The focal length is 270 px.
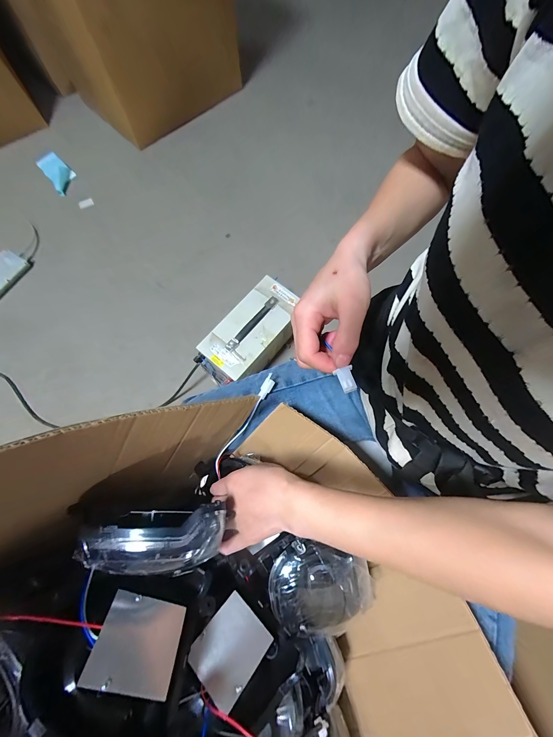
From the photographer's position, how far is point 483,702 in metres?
0.267

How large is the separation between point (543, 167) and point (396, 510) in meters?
0.224

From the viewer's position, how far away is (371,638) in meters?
0.365

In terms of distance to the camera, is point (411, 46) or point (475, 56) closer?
point (475, 56)

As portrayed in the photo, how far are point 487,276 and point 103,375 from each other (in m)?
0.934

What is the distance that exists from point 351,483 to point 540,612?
0.776 ft

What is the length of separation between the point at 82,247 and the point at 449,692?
1.898 metres

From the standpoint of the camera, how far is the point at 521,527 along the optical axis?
170 mm

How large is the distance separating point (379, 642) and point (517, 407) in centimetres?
39.2

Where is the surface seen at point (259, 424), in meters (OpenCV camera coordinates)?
(-0.024, 0.079, 0.382)

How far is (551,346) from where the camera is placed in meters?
0.145

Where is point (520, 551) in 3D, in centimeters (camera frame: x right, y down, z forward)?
(14.4, 10.9, 16.0)

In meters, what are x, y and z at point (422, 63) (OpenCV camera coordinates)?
(0.114, -0.239, 0.212)

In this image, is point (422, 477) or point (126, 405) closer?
point (422, 477)

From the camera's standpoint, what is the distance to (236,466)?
1.129 ft

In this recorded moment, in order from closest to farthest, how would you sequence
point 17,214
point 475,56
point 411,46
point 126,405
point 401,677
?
1. point 475,56
2. point 401,677
3. point 126,405
4. point 17,214
5. point 411,46

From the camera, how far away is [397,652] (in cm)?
33.9

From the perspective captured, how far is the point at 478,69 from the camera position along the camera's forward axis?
7.13 inches

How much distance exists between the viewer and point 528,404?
152mm

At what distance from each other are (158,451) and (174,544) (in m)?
0.092

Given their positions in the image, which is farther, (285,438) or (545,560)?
(285,438)

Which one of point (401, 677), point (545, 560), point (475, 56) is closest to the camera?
point (545, 560)

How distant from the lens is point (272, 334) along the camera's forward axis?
74.2 centimetres
